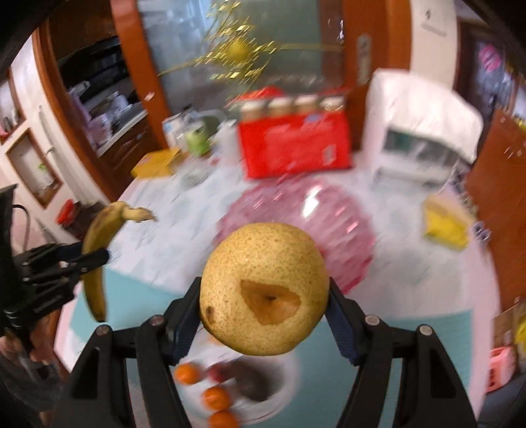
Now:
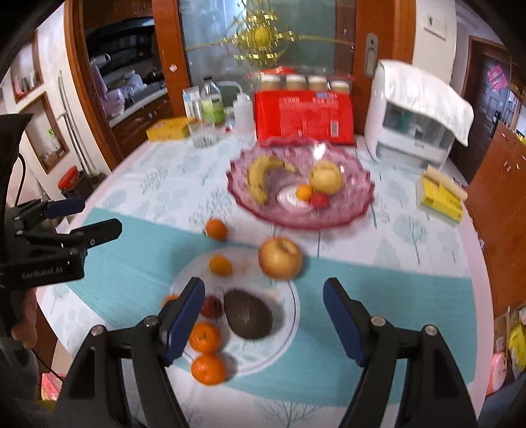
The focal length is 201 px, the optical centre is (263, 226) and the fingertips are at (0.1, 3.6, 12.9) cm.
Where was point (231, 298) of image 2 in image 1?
[235, 367]
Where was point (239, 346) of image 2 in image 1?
[246, 402]
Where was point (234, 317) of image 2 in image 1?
[239, 380]
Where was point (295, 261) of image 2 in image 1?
[295, 328]
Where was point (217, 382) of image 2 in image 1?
out of view
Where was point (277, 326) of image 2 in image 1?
[280, 386]
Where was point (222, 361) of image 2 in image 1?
[232, 415]
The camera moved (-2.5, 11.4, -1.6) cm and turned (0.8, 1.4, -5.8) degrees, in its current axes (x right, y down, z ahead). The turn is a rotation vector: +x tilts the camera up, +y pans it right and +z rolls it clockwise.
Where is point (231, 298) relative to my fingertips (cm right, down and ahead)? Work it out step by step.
Same point in image 1: (235, 367)
Lens distortion: too large to triangulate
Depth ≈ 24.5 cm
Right of the camera ≈ -4.2 cm
Down from the camera ≈ 9.2 cm
Offset = (right, down, depth) - fingertips = (-4.2, 9.2, 24.5) - (0.1, 3.6, 12.9) = (-4.3, 5.6, 11.6) cm
If I closed now, would that point be between the fingertips? no
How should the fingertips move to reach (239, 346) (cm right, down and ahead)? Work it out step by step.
Same point in image 1: (246, 402)
Lens distortion: too large to triangulate
Depth ≈ 24.1 cm
Right of the camera ≈ -3.4 cm
Down from the camera ≈ 16.6 cm
Offset = (right, down, depth) - fingertips = (-3.4, 16.6, 24.1) - (0.1, 3.6, 12.9) = (-3.5, 13.0, 11.2) cm
If I closed now, would that point be between the fingertips? no
